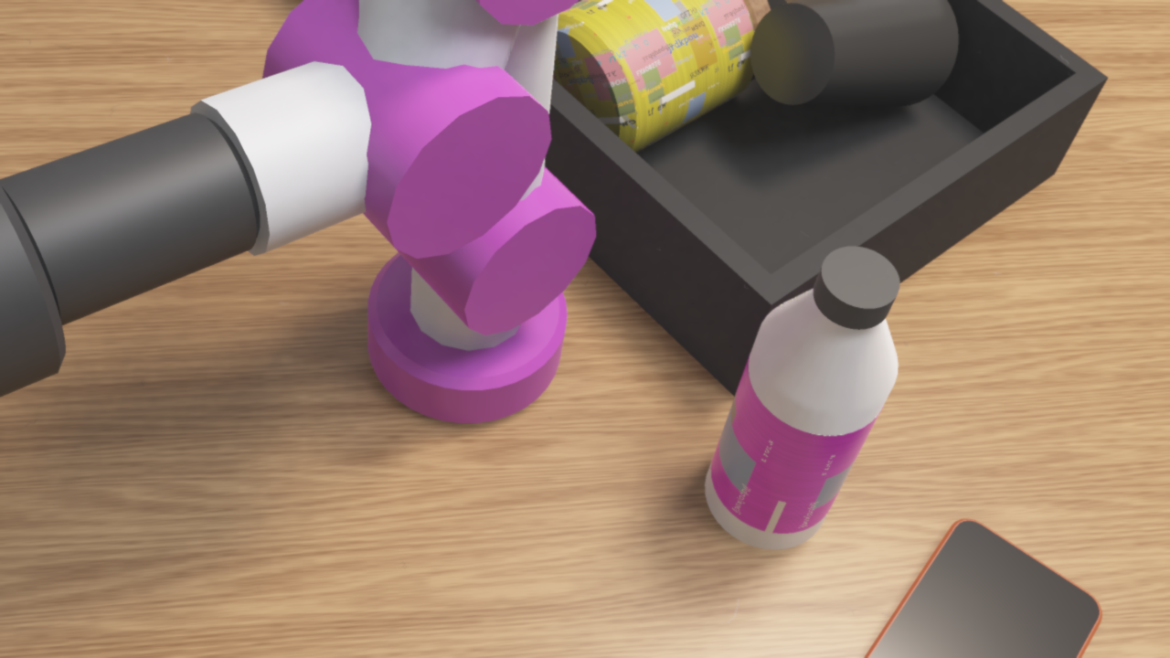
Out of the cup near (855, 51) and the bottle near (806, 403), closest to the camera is the bottle.
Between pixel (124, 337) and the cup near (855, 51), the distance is 387mm.
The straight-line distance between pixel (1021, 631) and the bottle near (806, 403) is 163mm.
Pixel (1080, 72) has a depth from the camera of 753mm.
